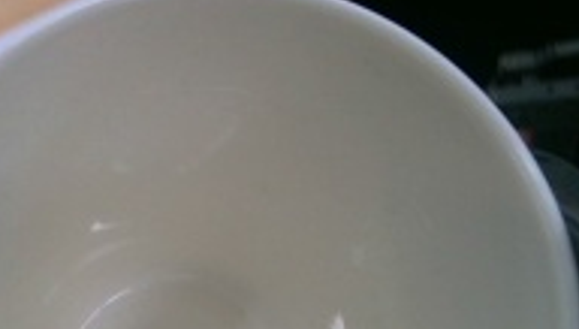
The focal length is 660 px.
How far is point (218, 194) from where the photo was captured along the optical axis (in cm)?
11.9

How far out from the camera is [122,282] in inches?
4.81

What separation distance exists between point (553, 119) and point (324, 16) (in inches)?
9.26

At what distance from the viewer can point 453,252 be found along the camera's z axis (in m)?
0.100

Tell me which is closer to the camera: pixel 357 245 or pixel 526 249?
pixel 526 249

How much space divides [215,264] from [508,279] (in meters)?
0.054

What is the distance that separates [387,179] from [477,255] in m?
0.018

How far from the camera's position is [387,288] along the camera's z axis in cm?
10.8

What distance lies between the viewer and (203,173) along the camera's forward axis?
0.117 m

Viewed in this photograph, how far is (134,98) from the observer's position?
103 mm

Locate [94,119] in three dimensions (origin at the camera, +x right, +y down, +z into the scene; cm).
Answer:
(-3.1, -0.7, 10.1)

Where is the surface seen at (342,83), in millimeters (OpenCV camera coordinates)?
(7, -12, 106)

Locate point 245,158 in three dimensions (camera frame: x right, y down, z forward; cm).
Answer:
(-0.8, -0.1, 11.5)

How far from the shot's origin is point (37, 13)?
0.579 m

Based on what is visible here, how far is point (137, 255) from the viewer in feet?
0.402

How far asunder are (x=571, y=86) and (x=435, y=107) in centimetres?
23.3

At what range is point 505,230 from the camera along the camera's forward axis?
0.309ft
